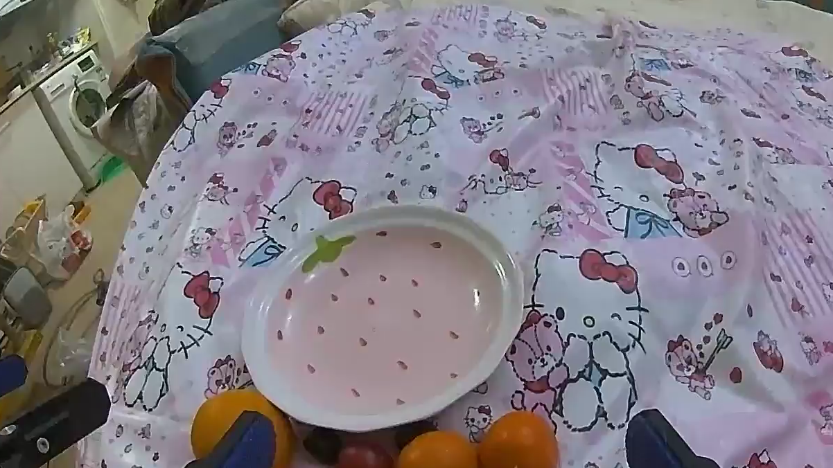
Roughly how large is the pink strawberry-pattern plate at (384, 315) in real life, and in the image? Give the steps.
Physical size ≈ 19.8 cm
Edge pixels: (244, 354), (523, 279)
Size in the image = √((523 − 244)² + (354 − 279)²) = 289 px
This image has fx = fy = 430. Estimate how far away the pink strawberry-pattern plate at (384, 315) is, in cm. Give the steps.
Distance from the camera = focal length × physical size ÷ size in the image = 430 × 19.8 ÷ 289 = 29.5 cm
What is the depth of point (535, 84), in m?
0.489
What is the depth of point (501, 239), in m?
0.343
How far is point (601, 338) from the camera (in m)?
0.257
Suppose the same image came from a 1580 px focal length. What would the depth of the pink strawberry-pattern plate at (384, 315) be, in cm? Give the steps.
Distance from the camera = focal length × physical size ÷ size in the image = 1580 × 19.8 ÷ 289 = 108.2 cm
